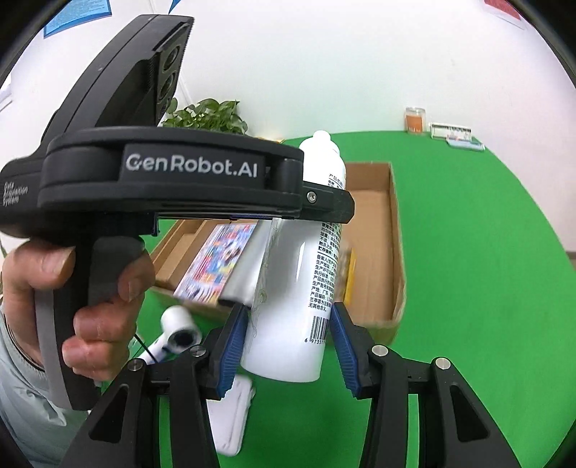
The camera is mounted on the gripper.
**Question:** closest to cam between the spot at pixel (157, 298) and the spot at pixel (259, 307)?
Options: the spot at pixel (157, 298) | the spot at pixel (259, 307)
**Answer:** the spot at pixel (259, 307)

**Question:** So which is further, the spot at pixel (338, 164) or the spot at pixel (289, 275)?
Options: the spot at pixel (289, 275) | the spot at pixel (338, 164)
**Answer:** the spot at pixel (338, 164)

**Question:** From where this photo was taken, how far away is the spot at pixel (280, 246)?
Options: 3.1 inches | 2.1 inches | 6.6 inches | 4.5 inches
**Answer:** 4.5 inches

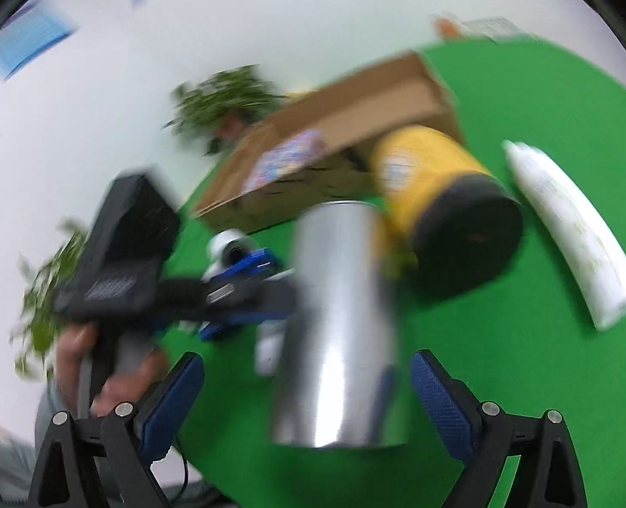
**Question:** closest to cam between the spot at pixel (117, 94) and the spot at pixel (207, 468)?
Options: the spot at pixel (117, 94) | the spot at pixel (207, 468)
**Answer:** the spot at pixel (207, 468)

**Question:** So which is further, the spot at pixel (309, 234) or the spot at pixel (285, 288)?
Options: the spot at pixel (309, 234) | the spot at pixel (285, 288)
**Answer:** the spot at pixel (309, 234)

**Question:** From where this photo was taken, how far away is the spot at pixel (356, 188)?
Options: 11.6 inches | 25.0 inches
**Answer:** 11.6 inches

